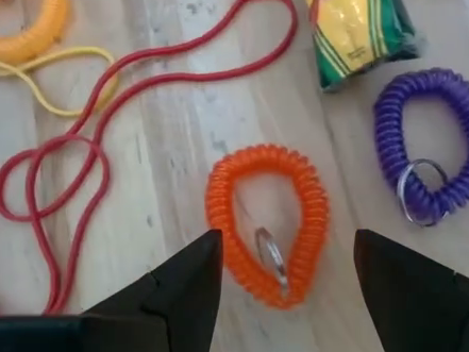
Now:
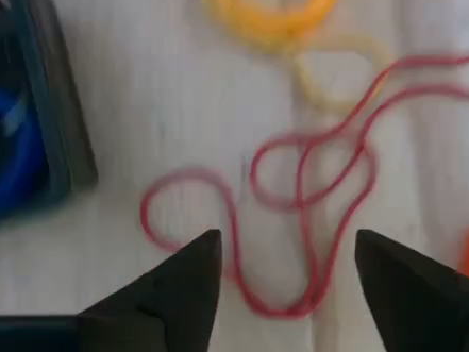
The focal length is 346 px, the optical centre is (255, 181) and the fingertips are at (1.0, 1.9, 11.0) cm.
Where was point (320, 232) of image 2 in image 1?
[63, 239]
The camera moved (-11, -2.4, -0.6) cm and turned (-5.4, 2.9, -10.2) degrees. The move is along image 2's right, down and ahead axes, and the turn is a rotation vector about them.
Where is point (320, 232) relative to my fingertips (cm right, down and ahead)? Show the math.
In image 1: (63, 239)
Lens distortion: small
Corrected for the turn = (63, 239) rotated by (5.4, -2.9, 10.2) degrees = (36, 170)
Disparity in x = 36 − 320 = -284 px
Pixels from centre = 36 − 255 = -219 px
Depth = (focal length × move right − pixels from centre × move ahead) / disparity = (346 × (-11) − (-219) × (-0.6)) / (-284) = (-3806 − 131.4) / (-284) = -3937.4 / (-284) = 13.9 cm
Right of the camera = (x − centre x) × depth / focal length = (320 − 255) × 13.9 / 346 = 2.6 cm
Down from the camera = (y − centre y) × depth / focal length = (232 − 181) × 13.9 / 346 = 2.0 cm
Offset = (right, down, depth) − fingertips = (2.6, 2.0, 13.9) − (1.0, 1.9, 11.0) = (1.6, 0.1, 2.9) cm
Between the fingers? no
